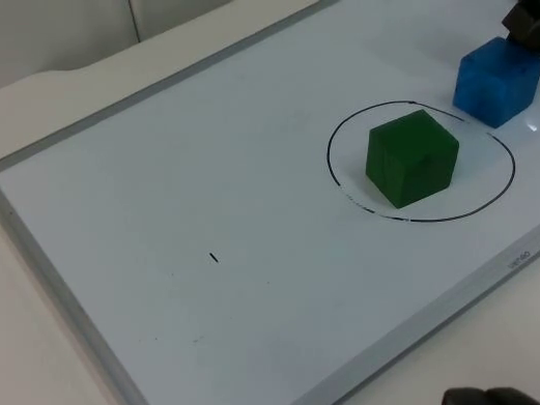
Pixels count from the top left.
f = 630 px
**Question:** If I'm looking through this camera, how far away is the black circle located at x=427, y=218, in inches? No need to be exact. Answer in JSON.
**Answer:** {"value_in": 20}

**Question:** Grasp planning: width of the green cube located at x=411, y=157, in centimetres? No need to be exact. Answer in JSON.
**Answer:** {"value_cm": 7}

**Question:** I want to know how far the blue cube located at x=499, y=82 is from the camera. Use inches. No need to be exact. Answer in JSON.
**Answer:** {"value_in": 21}

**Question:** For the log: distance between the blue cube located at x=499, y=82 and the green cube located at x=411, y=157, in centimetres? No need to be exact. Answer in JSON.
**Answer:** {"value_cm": 13}

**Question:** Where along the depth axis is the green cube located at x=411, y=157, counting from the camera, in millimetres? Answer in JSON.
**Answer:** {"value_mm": 482}

